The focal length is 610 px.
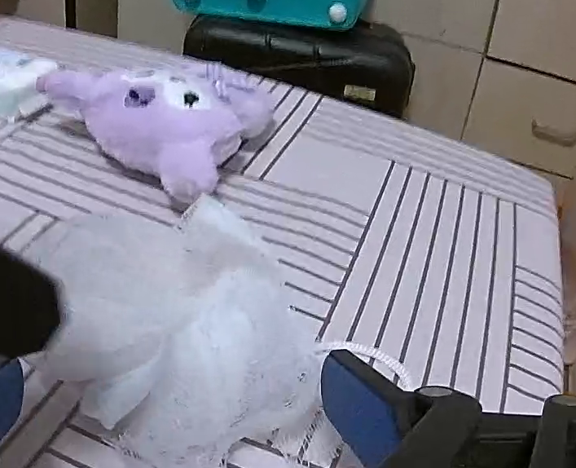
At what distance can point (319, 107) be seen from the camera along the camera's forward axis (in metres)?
0.35

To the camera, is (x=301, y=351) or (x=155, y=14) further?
(x=155, y=14)

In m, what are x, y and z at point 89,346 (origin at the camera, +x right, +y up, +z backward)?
(-0.046, -0.027, -0.136)

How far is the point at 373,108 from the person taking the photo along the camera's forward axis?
0.87 meters

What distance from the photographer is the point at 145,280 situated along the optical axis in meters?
0.15

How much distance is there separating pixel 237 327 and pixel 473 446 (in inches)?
2.74

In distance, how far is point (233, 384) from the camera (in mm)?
142

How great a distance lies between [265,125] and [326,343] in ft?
0.43

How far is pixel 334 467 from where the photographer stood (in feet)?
0.53

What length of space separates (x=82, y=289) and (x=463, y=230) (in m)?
0.18

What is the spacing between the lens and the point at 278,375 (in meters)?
0.15

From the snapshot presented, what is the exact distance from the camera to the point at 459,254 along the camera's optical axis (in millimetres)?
256

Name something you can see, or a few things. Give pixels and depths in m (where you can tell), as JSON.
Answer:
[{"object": "black suitcase", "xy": [302, 60], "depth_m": 0.841}, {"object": "white mesh bath pouf", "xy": [179, 312]}, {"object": "purple plush", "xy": [162, 130], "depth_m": 0.240}]

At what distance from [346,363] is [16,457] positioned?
0.09 meters

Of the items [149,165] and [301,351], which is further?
[149,165]

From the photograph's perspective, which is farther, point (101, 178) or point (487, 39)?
point (487, 39)

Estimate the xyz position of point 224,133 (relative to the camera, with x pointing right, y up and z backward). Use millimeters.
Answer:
(-27, 43, -256)

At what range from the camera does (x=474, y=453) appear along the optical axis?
9.3cm
